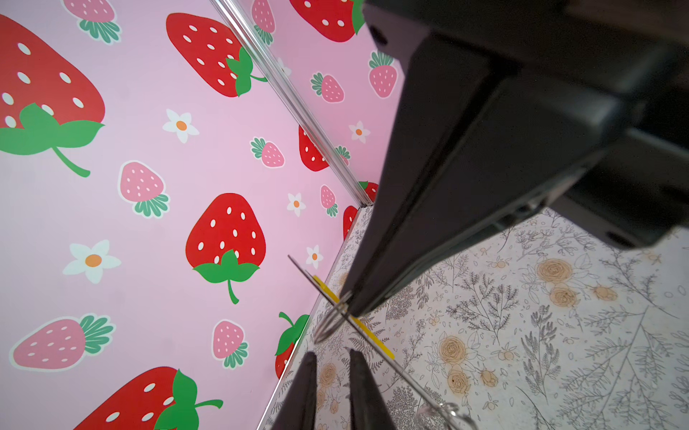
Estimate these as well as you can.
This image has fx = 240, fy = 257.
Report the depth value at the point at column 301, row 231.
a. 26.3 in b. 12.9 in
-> a
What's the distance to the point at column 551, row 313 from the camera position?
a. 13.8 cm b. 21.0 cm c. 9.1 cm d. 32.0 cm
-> d
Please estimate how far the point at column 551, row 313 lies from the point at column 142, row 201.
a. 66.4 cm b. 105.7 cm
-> a
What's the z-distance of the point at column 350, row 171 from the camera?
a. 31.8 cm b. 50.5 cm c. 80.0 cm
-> c
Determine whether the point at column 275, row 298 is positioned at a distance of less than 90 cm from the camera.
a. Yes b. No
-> a
